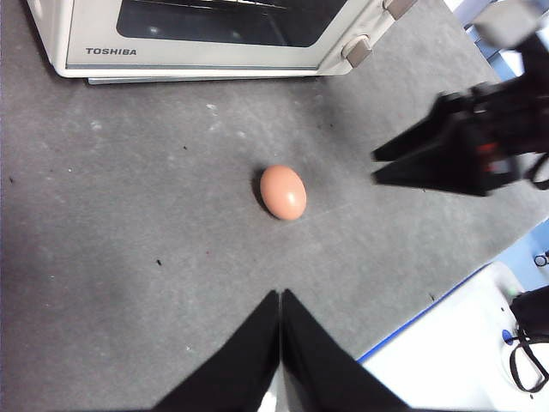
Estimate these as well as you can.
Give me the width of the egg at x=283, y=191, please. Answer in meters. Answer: 0.047 meters
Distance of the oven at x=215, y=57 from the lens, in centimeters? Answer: 38.8 centimeters
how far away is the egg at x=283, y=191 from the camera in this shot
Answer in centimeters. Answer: 37.8 centimeters
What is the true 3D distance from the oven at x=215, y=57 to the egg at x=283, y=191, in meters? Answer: 0.150 meters
